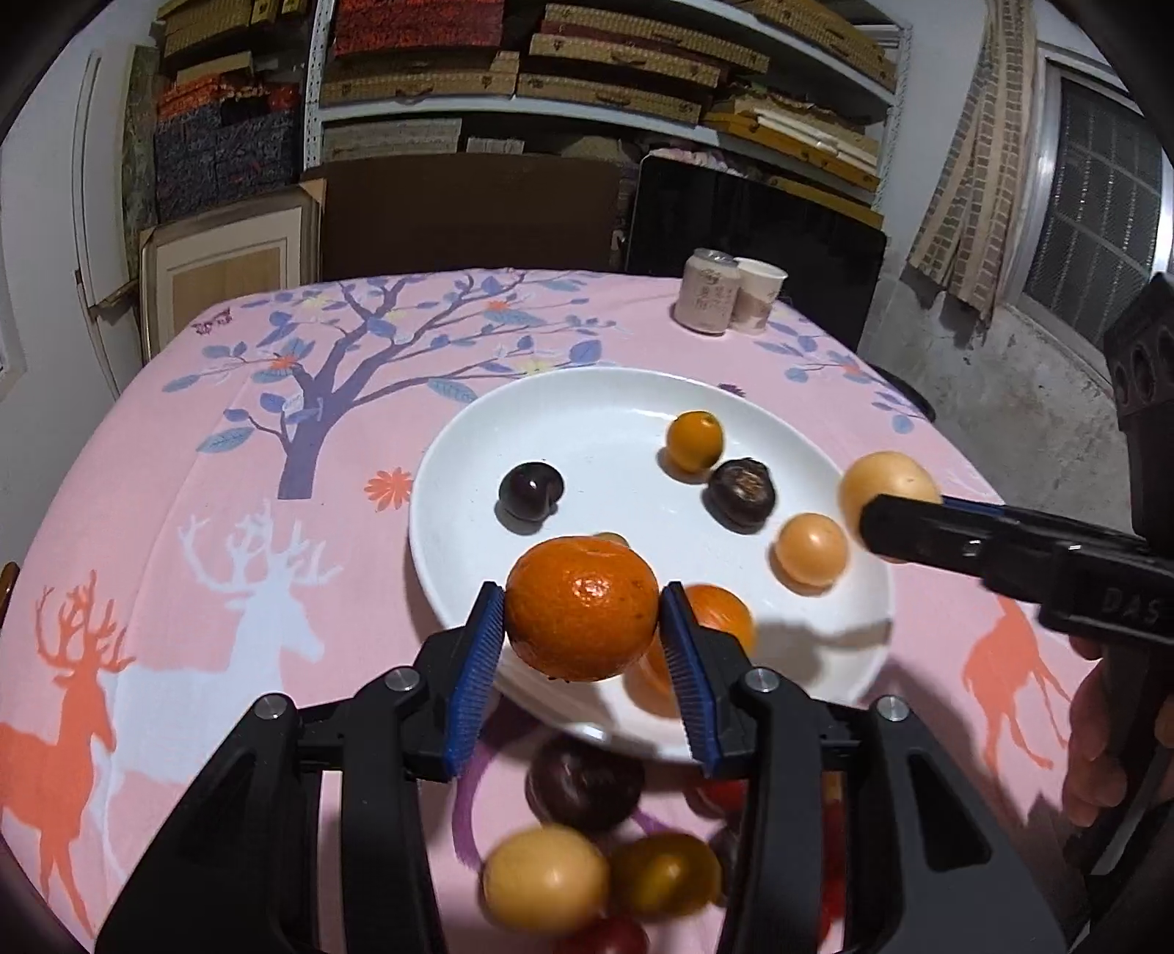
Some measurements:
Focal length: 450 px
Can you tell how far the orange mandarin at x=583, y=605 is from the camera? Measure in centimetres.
Estimated at 10.8 centimetres.
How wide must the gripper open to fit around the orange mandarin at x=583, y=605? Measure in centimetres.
About 4.0 centimetres.
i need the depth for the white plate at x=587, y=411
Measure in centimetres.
29.8 centimetres.
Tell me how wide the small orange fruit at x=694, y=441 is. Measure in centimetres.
That'd be about 3.6 centimetres.
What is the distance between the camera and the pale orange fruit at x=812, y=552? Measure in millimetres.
Maybe 211 millimetres.
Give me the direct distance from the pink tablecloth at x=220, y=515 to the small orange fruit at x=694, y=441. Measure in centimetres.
That's roughly 28.7 centimetres.
